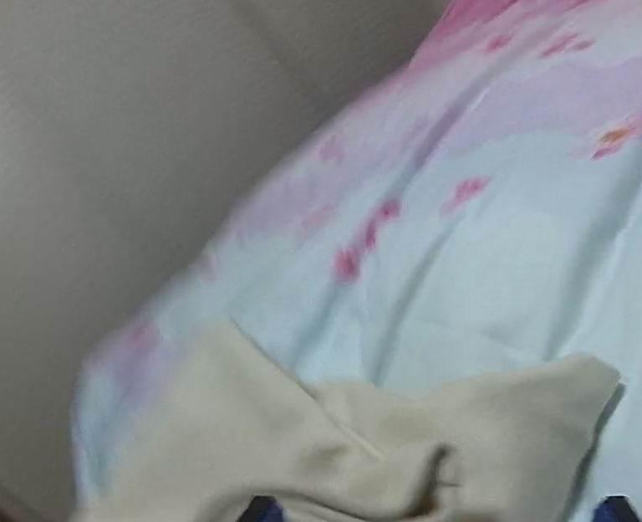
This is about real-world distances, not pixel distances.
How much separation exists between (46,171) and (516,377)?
5.469ft

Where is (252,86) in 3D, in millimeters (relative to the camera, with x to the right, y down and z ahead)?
(-280, -666, 1884)

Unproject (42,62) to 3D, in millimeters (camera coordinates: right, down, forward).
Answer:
(-981, -712, 1493)

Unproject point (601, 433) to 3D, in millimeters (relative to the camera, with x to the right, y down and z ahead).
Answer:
(116, 70, 183)

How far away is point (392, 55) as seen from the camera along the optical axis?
7.311 ft

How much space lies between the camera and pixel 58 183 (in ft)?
4.94

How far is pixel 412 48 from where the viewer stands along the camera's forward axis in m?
2.29

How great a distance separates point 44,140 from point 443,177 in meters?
1.48

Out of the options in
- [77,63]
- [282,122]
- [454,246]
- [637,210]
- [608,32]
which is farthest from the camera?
[282,122]

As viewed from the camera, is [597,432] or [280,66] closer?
[597,432]

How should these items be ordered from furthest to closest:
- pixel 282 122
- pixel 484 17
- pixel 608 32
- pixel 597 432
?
pixel 282 122 > pixel 484 17 > pixel 608 32 > pixel 597 432

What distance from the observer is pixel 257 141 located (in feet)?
6.17

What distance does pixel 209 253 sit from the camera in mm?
1192

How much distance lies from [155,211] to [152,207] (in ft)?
0.05

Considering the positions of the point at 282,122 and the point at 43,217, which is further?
the point at 282,122

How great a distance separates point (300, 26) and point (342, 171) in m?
1.45

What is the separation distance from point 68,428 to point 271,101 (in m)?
1.34

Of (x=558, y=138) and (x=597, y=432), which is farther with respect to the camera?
(x=558, y=138)

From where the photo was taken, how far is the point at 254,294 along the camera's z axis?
0.62 metres

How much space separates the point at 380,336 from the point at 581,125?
23.9cm

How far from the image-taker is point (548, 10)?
2.758 feet

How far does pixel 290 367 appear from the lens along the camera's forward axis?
1.480 feet

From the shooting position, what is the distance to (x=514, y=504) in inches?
6.10
